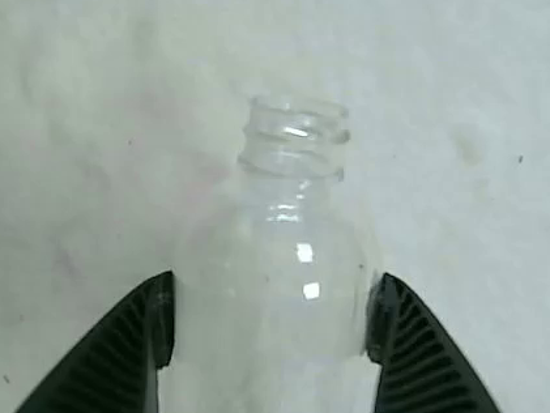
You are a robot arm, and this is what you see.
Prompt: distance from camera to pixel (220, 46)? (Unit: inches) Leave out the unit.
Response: 6.6

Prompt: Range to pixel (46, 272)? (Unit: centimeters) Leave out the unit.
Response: 16.1

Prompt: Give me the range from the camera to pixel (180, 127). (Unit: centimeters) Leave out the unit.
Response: 16.6

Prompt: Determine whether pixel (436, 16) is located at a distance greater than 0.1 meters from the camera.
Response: yes

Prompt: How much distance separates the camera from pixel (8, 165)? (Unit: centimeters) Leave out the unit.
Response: 16.1

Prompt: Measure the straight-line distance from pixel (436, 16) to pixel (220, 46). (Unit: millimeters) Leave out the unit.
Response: 63

